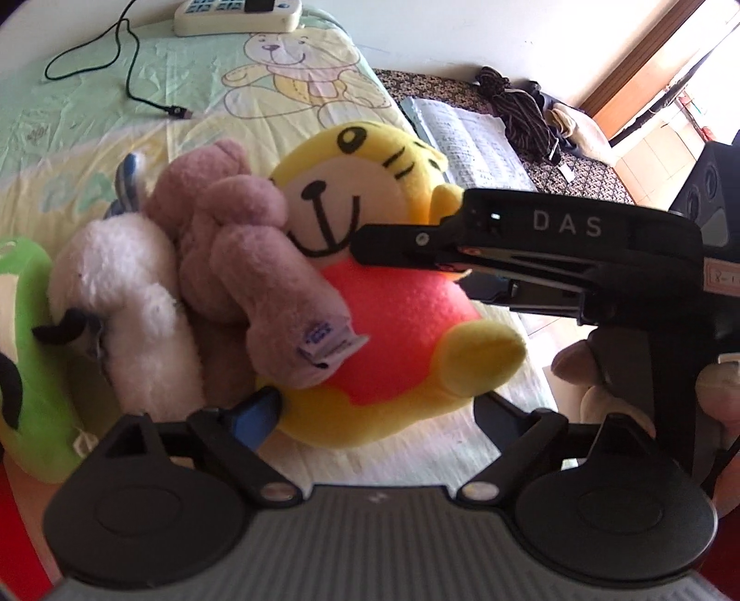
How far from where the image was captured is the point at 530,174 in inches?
23.98

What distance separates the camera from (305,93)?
0.29m

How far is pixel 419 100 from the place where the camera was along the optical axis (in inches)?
21.29

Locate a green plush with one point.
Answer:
(27, 361)

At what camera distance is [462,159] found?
0.50 metres

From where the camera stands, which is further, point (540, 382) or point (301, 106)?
point (301, 106)

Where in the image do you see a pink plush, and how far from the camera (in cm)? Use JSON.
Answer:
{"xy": [241, 249], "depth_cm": 12.3}

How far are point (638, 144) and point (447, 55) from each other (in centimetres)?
194.2

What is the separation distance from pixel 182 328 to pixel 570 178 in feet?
2.71

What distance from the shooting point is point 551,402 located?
25.2 cm

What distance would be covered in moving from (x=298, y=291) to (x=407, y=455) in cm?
13.2

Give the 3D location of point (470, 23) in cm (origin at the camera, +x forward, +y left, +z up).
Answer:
(50.8, -18.3, 58.4)

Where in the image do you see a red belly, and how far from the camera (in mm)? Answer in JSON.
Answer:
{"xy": [393, 296], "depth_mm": 133}

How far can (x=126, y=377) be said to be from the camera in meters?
0.10

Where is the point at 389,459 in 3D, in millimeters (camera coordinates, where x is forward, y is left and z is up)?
(193, -5, -93)

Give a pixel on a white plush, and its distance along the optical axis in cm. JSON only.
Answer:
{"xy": [134, 296], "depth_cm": 10.9}

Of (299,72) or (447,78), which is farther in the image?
(447,78)

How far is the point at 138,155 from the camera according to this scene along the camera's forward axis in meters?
0.15

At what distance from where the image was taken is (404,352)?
0.13 m

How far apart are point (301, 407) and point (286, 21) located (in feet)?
1.49

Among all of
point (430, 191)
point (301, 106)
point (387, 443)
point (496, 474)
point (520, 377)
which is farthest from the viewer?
point (301, 106)
